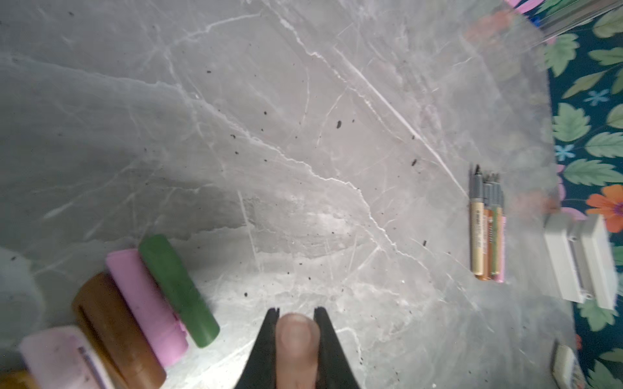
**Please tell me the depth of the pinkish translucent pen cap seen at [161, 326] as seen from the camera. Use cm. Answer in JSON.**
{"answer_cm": 10.5}

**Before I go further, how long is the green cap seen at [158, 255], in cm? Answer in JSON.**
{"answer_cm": 5.9}

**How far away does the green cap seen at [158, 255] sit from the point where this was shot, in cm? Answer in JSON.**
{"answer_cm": 10.4}

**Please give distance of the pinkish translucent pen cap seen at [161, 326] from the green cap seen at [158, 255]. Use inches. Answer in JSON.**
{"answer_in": 1.3}

